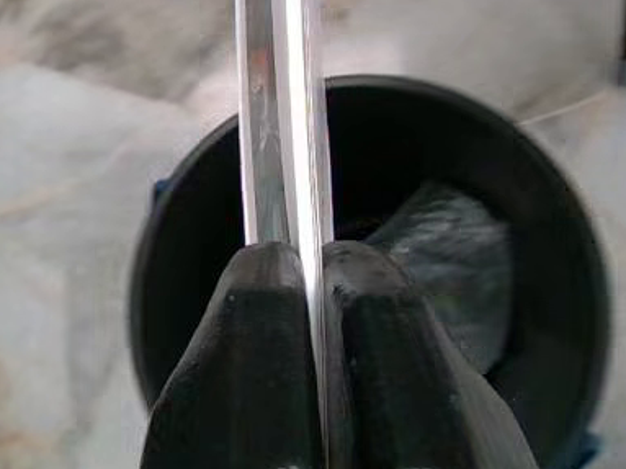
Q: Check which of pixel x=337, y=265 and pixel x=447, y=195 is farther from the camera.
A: pixel x=447, y=195
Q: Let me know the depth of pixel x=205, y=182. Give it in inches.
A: 17.7 inches
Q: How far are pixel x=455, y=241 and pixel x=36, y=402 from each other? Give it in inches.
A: 20.7 inches
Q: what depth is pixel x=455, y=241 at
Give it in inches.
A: 22.1 inches
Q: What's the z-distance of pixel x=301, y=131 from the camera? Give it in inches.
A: 3.9 inches
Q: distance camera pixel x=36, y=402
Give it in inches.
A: 30.1 inches
